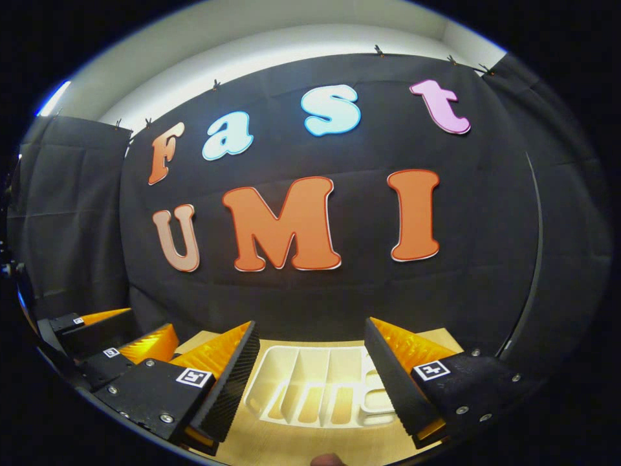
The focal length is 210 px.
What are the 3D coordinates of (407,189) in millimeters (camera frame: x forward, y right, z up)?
(521, 271, 136)

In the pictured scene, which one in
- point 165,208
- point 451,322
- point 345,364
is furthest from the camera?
point 165,208

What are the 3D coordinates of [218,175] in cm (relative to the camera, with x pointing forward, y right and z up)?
(63.7, -31.1, 22.7)

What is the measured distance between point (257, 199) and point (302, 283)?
0.33 metres

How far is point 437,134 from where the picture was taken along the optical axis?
47.1 cm

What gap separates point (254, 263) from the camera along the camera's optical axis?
25.65 inches

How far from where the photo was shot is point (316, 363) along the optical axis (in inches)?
16.58

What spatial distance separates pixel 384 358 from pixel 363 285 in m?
0.53

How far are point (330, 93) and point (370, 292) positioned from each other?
74.1 cm

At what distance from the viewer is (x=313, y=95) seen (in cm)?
54.6

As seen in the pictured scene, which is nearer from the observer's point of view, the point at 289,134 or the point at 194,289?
the point at 289,134

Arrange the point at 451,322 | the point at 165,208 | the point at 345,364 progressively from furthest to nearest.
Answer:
the point at 165,208
the point at 451,322
the point at 345,364

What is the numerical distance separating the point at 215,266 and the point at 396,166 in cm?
70.6

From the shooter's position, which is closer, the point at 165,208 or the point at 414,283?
the point at 414,283

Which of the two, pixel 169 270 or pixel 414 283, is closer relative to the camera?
pixel 414 283

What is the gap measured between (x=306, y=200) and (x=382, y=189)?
0.22 meters

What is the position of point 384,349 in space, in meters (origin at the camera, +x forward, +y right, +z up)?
(0.102, 0.046, -0.079)

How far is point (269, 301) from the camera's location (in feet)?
2.21

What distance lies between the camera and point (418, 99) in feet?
1.52

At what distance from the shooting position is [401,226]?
543 millimetres

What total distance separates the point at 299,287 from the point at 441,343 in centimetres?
56.5

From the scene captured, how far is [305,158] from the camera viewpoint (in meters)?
0.57

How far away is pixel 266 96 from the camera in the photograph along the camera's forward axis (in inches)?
23.00
